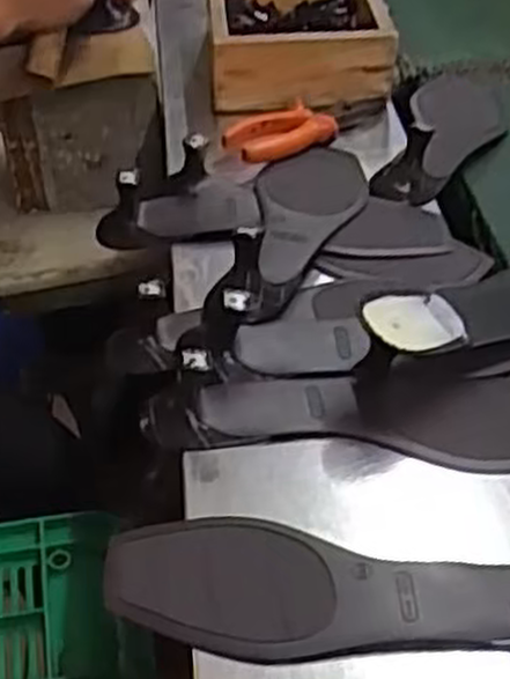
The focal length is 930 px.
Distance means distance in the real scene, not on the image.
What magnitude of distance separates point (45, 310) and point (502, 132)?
0.442 metres

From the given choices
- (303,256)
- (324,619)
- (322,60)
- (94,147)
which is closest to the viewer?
(324,619)

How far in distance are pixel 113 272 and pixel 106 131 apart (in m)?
0.129

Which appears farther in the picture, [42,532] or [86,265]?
[86,265]

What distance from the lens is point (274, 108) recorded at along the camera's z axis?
2.694 feet

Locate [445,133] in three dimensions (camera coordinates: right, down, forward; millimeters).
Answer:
(153, -166, 808)

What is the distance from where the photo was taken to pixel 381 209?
2.301 ft

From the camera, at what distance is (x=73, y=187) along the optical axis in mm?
927

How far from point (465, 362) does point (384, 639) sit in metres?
0.202

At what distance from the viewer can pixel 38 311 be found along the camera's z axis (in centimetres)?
90.3

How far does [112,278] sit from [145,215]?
0.209m

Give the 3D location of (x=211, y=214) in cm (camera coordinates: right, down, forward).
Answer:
(-3.3, -8.8, 68.0)

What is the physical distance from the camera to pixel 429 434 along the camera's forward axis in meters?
0.522

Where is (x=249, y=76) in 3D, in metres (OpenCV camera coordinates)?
(-0.008, -0.220, 0.819)

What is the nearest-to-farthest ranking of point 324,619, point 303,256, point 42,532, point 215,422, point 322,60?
point 324,619
point 215,422
point 303,256
point 42,532
point 322,60

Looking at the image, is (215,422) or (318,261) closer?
(215,422)

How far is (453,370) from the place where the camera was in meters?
0.564

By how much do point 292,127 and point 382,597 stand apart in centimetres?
45.8

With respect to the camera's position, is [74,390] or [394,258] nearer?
[394,258]

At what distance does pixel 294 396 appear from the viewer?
542mm

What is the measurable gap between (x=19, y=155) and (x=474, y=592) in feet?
2.112

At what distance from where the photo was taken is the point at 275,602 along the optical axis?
42.8 cm

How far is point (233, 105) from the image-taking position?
32.95 inches
